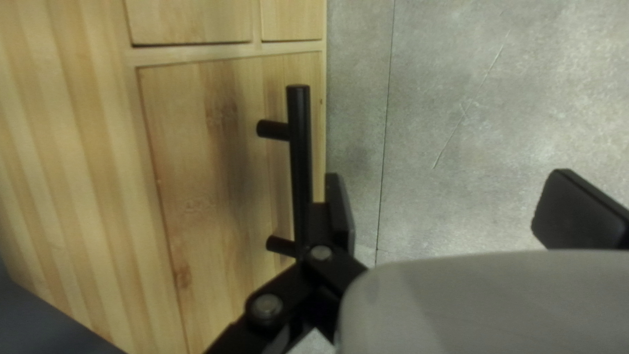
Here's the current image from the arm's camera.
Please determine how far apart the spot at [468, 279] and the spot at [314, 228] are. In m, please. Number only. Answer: 0.057
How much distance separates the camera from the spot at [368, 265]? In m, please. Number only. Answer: 0.300
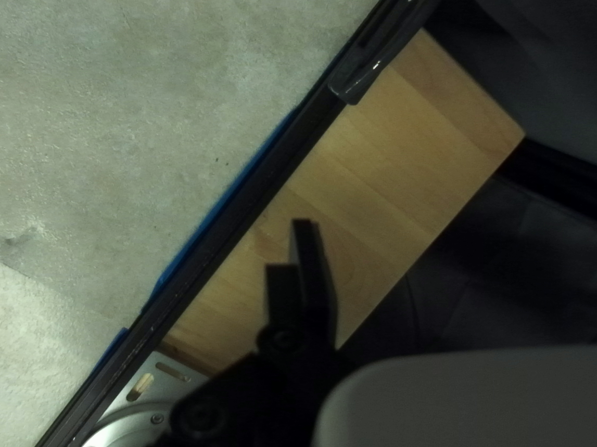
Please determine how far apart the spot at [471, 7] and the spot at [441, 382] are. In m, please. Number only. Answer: 0.317
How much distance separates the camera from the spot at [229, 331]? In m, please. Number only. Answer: 0.419
